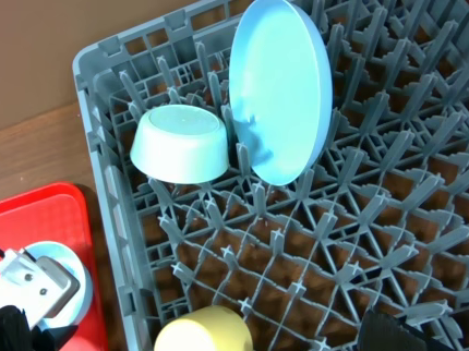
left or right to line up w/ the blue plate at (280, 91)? Right
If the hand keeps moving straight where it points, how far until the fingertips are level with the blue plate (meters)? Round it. About 0.31 m
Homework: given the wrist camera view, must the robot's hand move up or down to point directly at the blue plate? Up
